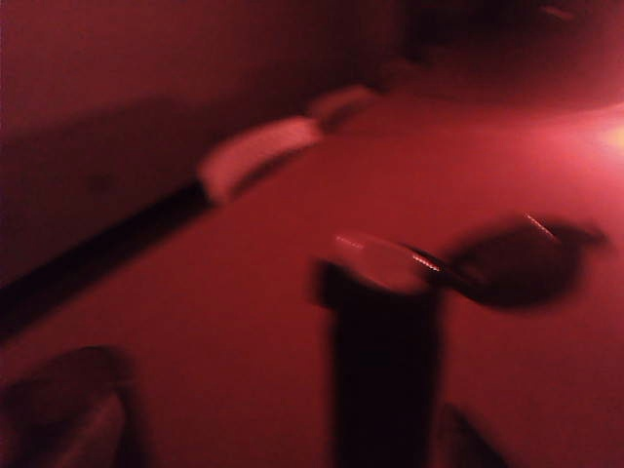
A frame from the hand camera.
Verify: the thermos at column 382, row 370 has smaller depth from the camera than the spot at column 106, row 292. yes
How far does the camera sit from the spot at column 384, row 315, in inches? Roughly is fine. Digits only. 8
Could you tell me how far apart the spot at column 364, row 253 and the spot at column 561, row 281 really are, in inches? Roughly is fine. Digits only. 4
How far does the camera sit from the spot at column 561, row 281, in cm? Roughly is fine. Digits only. 17
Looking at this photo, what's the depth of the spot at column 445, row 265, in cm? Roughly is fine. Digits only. 21
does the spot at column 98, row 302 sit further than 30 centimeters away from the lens yes
